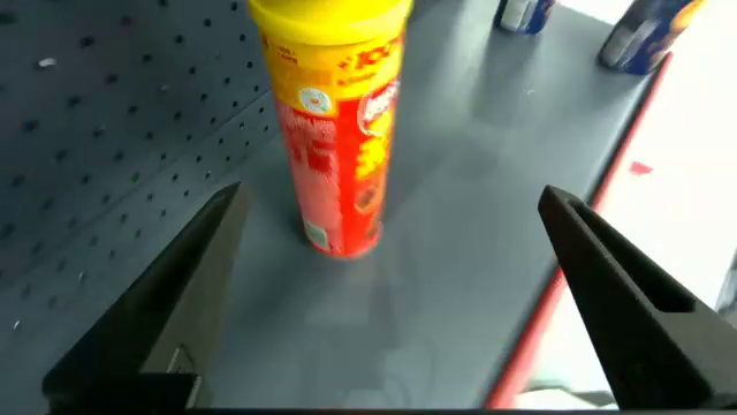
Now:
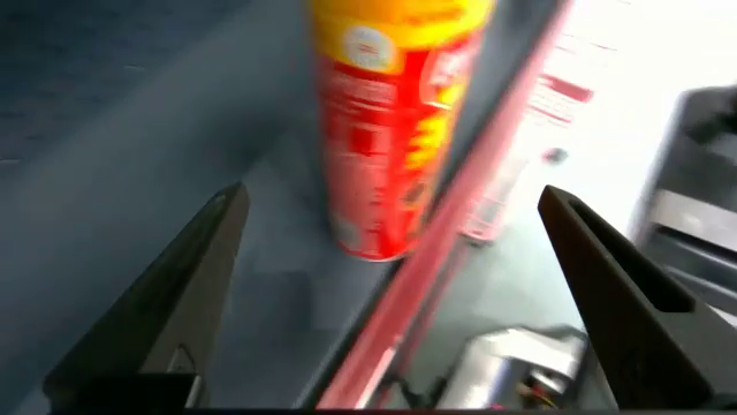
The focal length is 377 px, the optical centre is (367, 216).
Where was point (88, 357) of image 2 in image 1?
on the gripper
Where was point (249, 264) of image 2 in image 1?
[353, 367]
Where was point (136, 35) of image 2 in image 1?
[247, 119]
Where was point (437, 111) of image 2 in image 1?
moved
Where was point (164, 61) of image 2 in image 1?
[264, 139]
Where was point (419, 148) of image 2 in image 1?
moved
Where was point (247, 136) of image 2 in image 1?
hidden
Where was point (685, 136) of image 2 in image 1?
out of view
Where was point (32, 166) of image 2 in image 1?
[146, 241]
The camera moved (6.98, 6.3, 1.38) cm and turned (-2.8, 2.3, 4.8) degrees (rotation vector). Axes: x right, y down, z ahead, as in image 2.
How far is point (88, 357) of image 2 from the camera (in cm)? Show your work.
In image 1: it moves with the camera, so can't triangulate
Estimated depth ≈ 6.7 cm
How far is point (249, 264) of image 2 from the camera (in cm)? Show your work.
In image 1: (353, 367)
Lens distortion: small
Corrected for the turn = (353, 367) rotated by (2.8, -2.3, -4.8) degrees = (350, 348)
Parallax in x = 350 - 249 = 101 px
Pixels from centre = 350 - 367 = -17 px
Depth = (focal length · move right - pixels from centre · move ahead) / parallax = (377 · 6.98 - (-17) · 1.38) / 101 = (2631.46 - (-23.46)) / 101 = 2654.92 / 101 = 26.3 cm
